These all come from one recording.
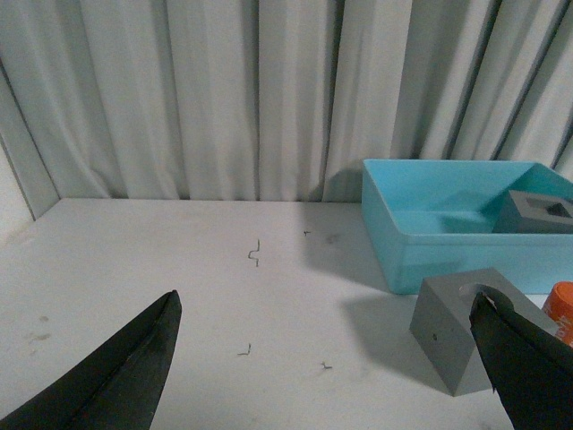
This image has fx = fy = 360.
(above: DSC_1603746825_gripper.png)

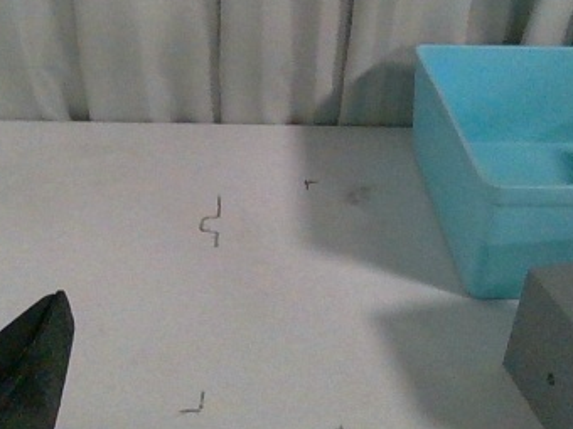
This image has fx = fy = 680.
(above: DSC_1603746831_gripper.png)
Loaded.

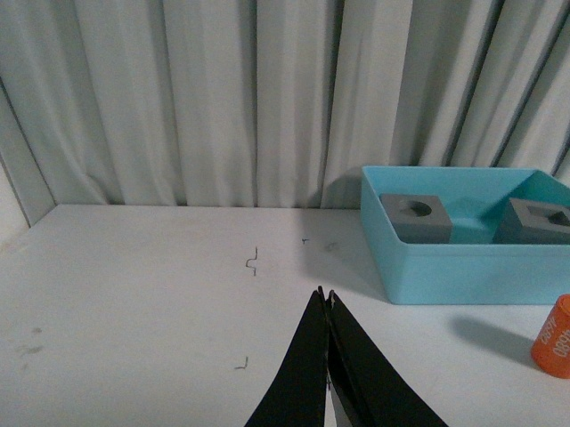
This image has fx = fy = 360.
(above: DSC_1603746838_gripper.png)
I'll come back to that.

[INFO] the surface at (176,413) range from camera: 0.327 m
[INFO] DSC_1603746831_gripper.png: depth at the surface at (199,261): 0.515 m
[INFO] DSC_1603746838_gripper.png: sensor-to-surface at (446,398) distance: 0.350 m
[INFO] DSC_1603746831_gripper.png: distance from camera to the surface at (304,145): 0.651 m
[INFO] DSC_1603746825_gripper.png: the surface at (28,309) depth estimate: 0.447 m
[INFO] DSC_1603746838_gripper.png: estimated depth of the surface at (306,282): 0.465 m
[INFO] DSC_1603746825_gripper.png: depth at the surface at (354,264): 0.531 m
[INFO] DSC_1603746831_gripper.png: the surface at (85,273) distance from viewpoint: 0.501 m
